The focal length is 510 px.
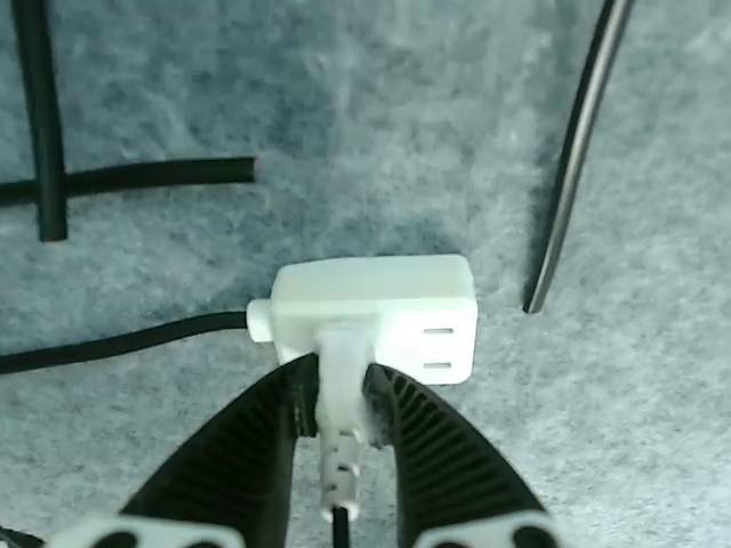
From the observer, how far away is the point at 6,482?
20.3cm

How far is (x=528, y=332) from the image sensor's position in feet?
0.526

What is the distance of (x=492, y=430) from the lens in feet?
0.626

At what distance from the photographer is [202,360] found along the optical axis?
162 mm

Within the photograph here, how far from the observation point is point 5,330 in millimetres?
157

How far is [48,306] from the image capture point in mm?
152

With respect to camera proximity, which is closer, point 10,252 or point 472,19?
point 472,19

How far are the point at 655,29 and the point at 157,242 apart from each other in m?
0.129

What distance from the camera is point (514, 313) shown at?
15.7 cm

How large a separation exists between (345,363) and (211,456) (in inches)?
1.53

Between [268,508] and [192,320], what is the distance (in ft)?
0.266

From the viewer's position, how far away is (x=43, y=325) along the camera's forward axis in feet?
0.513

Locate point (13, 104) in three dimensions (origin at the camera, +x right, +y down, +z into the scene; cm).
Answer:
(-8.3, -3.9, 11.7)

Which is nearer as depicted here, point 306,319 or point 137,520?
point 137,520

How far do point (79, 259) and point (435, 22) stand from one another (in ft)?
0.365

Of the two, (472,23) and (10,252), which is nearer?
(472,23)

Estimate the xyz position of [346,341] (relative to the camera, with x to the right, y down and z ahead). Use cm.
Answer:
(-0.8, 1.7, 13.0)
